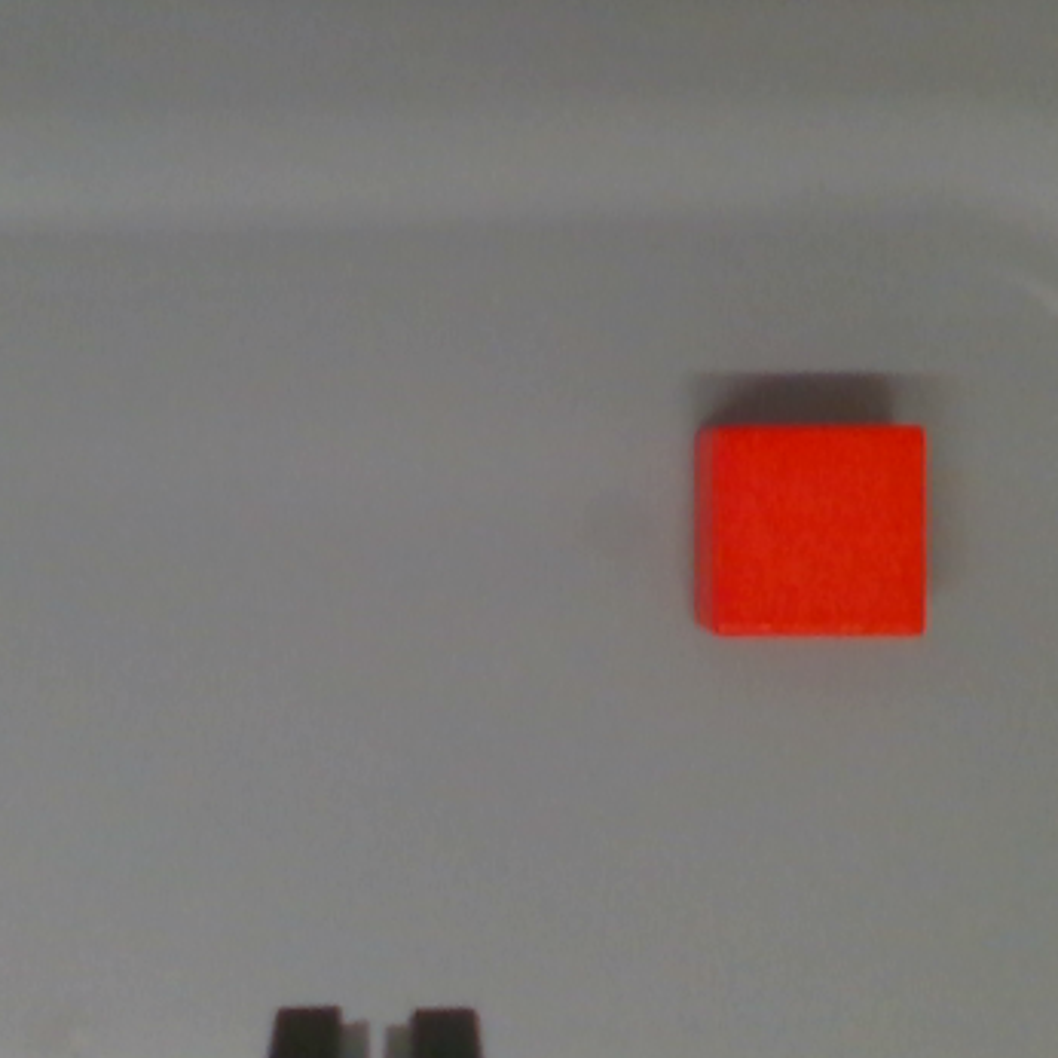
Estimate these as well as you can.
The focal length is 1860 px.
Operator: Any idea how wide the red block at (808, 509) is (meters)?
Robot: 0.05 m.
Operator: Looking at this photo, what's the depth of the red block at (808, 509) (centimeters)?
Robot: 39 cm.
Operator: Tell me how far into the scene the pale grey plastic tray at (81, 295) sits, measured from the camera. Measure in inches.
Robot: 16 in.
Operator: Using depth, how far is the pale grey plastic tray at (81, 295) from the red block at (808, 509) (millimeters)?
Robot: 164 mm.
